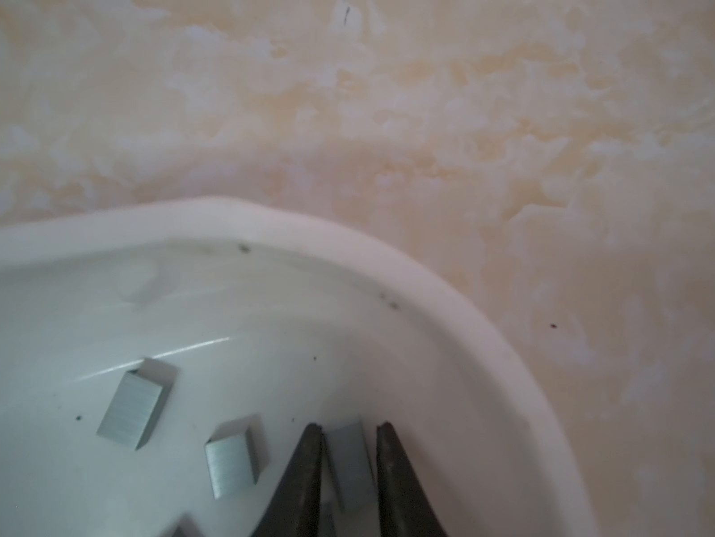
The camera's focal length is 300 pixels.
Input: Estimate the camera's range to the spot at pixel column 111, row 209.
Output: Roughly 102 mm.
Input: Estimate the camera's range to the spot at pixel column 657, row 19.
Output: Roughly 143 mm.
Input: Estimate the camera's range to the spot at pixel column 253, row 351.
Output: Roughly 99 mm.
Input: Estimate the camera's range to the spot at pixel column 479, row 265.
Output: Roughly 115 mm.
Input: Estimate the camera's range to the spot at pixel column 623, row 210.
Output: Roughly 126 mm.
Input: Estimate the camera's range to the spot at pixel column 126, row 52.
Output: Roughly 110 mm.
